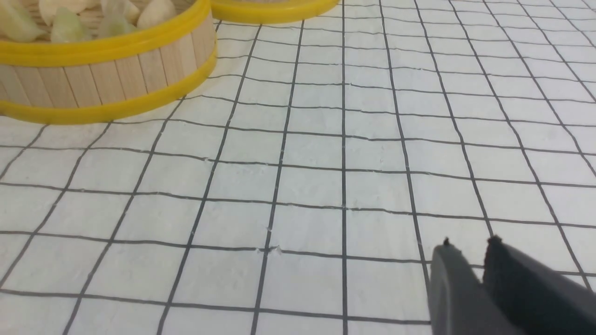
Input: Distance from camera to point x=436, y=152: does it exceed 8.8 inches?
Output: yes
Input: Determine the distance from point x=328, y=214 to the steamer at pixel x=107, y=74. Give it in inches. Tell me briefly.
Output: About 8.2 inches, straight-line.
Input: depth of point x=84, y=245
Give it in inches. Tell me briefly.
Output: Point x=84, y=245 sits about 10.2 inches away.
